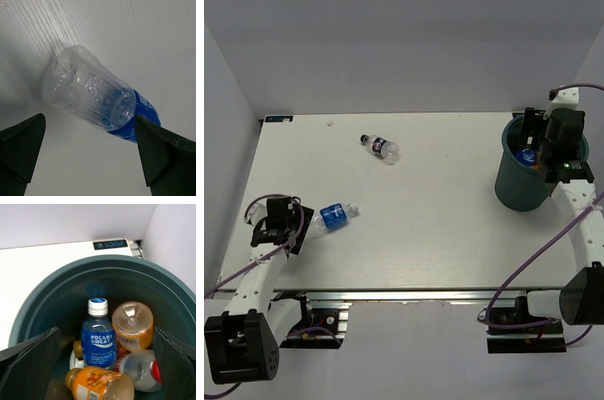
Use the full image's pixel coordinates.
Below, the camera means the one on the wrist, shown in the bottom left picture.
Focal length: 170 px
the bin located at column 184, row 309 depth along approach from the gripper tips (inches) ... 3
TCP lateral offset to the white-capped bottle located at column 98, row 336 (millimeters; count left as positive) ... +18
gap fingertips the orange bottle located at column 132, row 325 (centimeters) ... 11
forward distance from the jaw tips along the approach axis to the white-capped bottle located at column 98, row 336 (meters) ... 0.06
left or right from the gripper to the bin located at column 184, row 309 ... right
